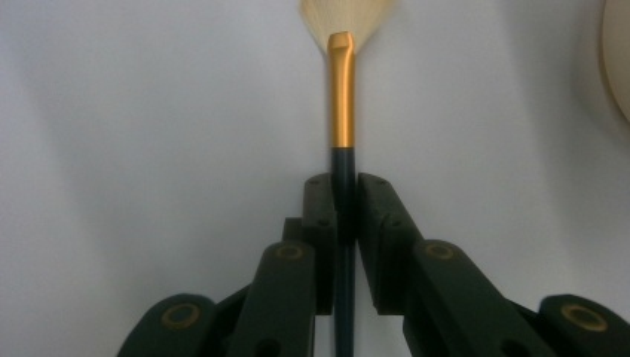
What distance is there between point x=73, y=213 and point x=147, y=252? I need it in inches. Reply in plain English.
From point x=73, y=213 to point x=147, y=252 it is 1.1 in.
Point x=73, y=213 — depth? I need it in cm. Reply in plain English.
The z-distance from the camera to point x=73, y=213 is 10.9 cm.
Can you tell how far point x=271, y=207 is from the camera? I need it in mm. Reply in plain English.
The range from the camera to point x=271, y=207 is 113 mm.
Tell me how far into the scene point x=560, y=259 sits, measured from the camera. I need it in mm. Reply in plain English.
Relative to the camera, point x=560, y=259 sits at a depth of 122 mm.
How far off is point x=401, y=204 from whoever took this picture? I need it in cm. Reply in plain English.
Looking through the camera, point x=401, y=204 is about 8.0 cm away.
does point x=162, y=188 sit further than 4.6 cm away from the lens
yes
